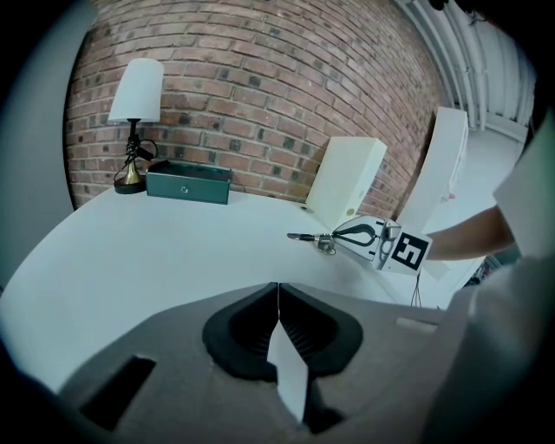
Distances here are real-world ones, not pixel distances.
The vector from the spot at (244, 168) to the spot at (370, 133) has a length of 65.1 centimetres.
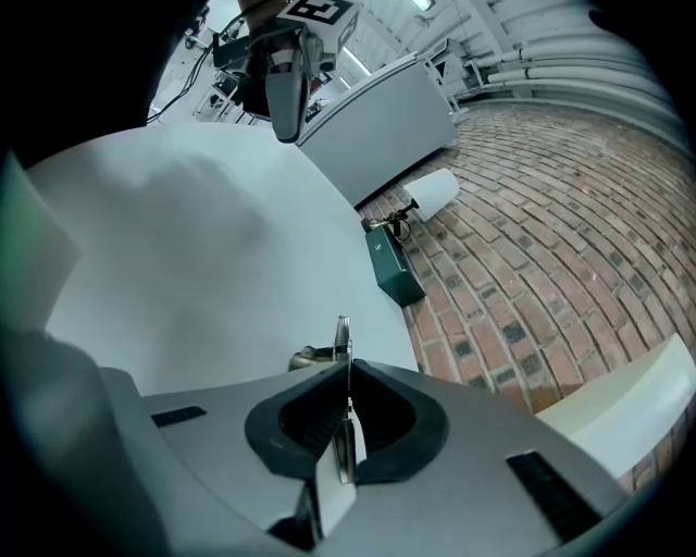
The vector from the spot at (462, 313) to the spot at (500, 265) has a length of 16.7 centimetres.
